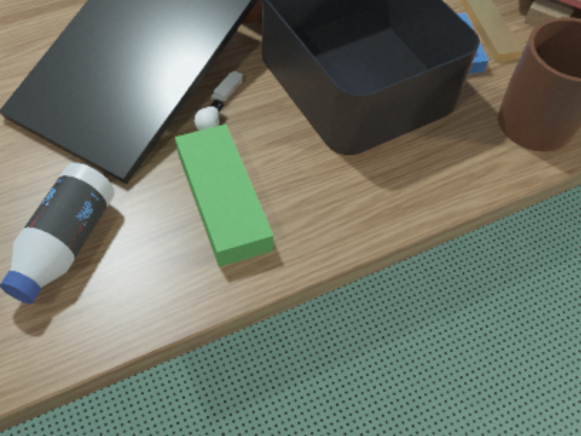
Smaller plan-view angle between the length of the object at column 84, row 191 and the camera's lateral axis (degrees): 70
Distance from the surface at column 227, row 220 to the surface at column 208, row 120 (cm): 12.3
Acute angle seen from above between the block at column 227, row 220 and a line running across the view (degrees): 69
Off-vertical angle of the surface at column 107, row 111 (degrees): 77
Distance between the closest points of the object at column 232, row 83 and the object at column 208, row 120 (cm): 0.8
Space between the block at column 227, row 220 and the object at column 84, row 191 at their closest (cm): 6.8
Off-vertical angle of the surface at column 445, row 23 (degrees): 0
